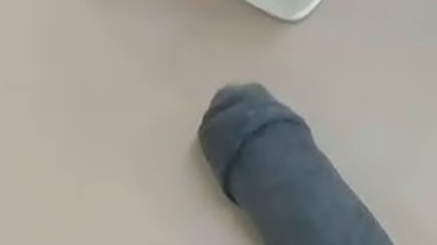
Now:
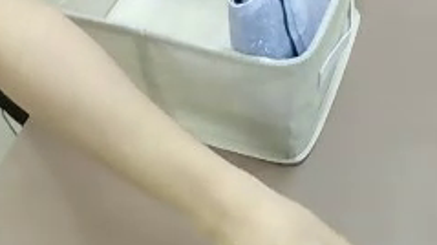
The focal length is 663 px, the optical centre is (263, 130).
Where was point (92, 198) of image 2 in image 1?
[75, 5]
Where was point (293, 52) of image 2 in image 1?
out of view
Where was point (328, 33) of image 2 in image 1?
out of view
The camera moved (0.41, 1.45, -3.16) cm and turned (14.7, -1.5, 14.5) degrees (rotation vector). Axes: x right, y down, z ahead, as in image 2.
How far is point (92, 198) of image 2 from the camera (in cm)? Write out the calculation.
Match in image 1: (75, 5)
Lens distortion: too large to triangulate
Depth ≈ 60.0 cm
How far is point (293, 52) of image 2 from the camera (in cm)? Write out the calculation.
Match in image 1: out of view, so can't triangulate
Depth ≈ 58.8 cm
